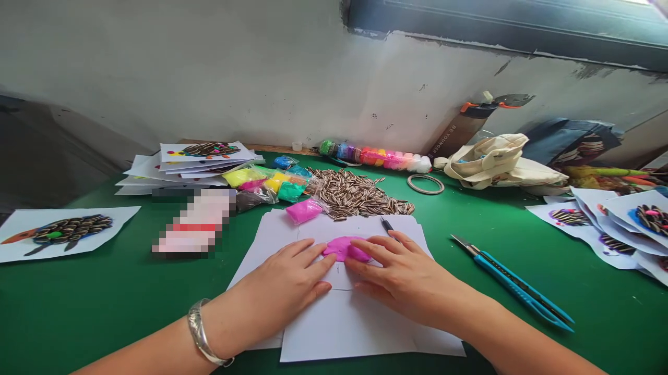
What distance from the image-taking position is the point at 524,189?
0.47 metres

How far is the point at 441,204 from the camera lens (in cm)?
37.8

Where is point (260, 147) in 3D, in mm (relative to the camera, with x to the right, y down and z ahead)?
(-222, -167, 499)

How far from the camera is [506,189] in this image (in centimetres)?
46.3

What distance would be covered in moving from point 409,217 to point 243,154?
404 mm

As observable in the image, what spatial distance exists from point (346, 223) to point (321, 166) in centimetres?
23.3

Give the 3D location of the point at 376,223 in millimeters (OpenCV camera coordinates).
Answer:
(86, 92, 312)

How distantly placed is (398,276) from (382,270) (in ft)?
0.07

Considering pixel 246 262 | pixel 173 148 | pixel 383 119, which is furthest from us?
pixel 383 119

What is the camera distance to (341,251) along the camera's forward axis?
0.26m

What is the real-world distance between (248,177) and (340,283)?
0.32 meters

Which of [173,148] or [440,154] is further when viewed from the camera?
[440,154]

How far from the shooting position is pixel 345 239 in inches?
10.97

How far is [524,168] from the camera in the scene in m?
0.39

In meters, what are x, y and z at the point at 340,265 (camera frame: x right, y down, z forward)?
(0.013, 0.158, 0.247)

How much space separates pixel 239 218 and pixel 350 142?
414mm

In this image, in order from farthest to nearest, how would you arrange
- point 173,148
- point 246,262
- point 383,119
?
point 383,119 → point 173,148 → point 246,262

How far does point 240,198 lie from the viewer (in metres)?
0.30

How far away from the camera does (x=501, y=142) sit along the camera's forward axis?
1.265 ft

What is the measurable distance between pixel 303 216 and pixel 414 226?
21.5 centimetres

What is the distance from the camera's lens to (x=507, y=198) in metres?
0.43

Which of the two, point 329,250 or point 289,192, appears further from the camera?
point 289,192

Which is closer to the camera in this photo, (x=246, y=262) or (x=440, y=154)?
(x=246, y=262)
